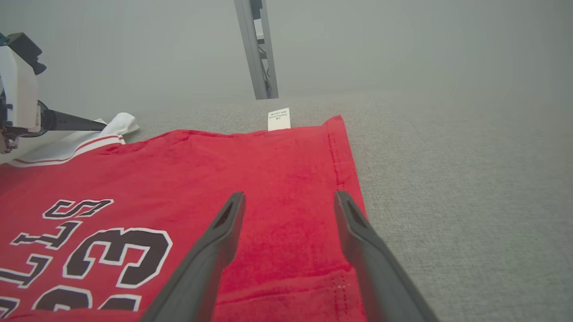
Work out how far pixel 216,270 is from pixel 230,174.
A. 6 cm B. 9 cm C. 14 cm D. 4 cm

C.

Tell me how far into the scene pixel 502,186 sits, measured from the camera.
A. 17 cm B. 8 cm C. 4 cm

A.

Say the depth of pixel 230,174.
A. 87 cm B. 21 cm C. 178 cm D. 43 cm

B.

